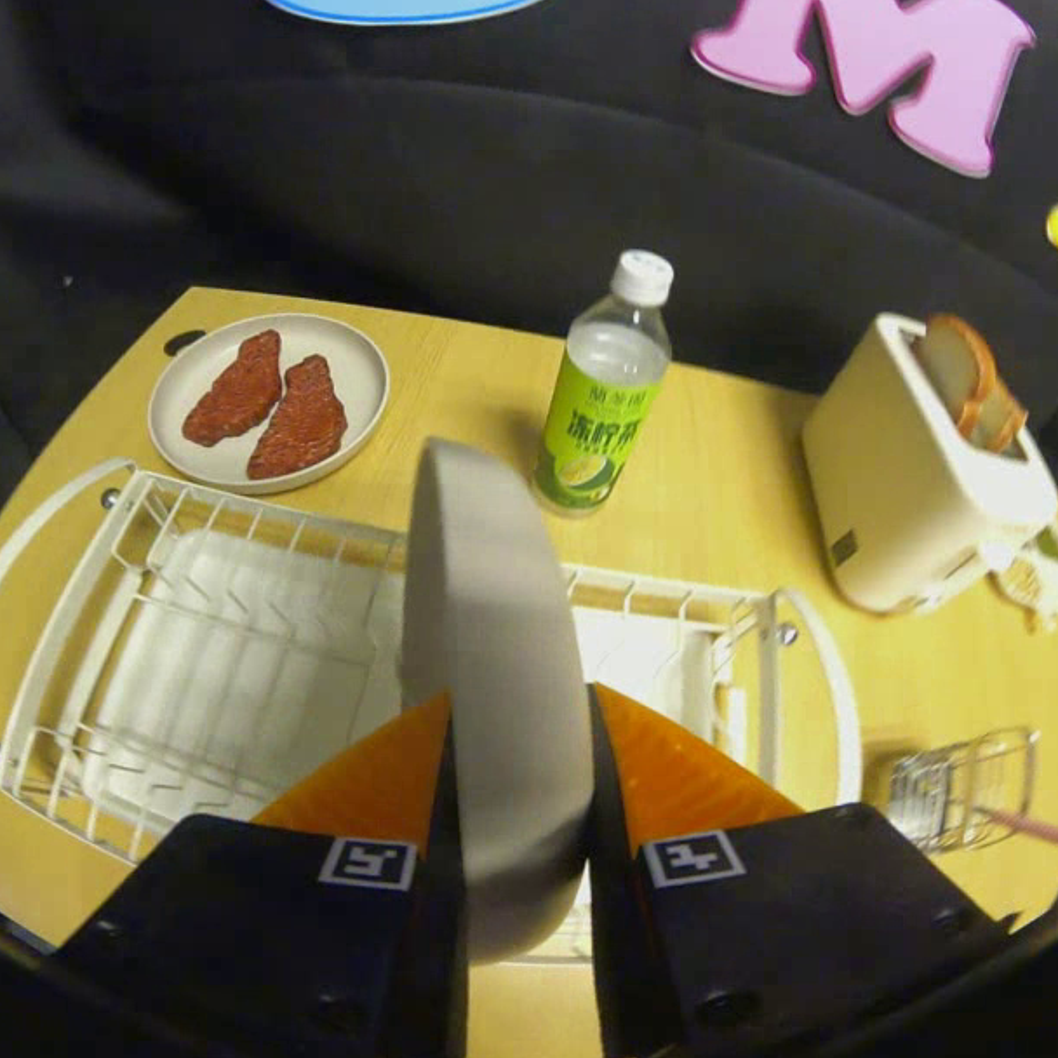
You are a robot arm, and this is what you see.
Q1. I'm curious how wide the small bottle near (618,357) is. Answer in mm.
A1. 55 millimeters or so.

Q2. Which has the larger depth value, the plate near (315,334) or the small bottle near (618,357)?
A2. It would be the plate.

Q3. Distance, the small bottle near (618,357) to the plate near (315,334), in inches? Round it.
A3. Looks like 12 inches.

